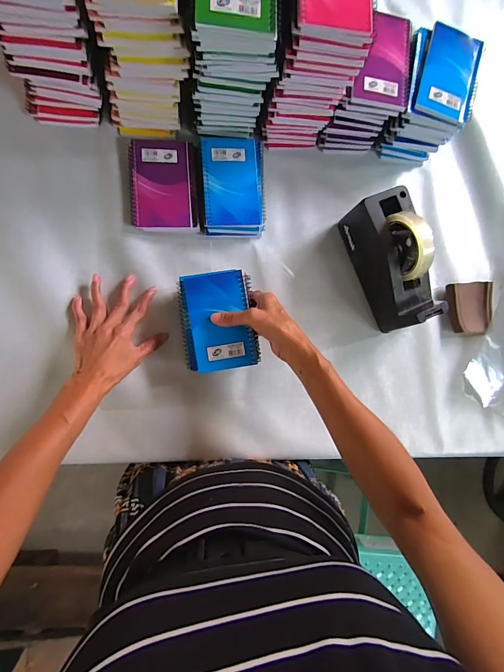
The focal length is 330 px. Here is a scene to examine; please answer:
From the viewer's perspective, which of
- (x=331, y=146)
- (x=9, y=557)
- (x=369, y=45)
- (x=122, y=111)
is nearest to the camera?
(x=9, y=557)

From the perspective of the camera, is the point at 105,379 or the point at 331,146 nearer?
the point at 105,379

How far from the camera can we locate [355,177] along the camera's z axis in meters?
0.577

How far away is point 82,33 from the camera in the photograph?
367 mm

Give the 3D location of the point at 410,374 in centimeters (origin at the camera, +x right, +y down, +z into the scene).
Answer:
(27.4, 6.7, 57.8)

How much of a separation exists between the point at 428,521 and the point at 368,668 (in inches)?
7.03

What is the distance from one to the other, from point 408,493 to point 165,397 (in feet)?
1.105

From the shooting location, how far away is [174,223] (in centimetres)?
49.8

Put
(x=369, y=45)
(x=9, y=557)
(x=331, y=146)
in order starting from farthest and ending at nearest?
(x=331, y=146) > (x=369, y=45) > (x=9, y=557)

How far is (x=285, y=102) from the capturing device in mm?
455

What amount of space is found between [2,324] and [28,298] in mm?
50

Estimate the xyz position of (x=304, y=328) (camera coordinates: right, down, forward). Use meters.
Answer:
(0.086, -0.012, 0.545)

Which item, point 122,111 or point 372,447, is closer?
point 372,447

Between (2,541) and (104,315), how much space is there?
27.6cm

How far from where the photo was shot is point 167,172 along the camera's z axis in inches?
19.64

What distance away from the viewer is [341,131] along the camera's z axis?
0.538 meters

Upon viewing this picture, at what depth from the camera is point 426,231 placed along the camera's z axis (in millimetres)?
444

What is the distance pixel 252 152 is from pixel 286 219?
0.367 feet

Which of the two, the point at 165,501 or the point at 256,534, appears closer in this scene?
the point at 256,534

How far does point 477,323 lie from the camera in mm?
578

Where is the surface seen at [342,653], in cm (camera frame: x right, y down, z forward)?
(4.9, 17.2, 18.1)

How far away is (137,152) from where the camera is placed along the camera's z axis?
493 mm

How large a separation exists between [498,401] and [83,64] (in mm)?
805
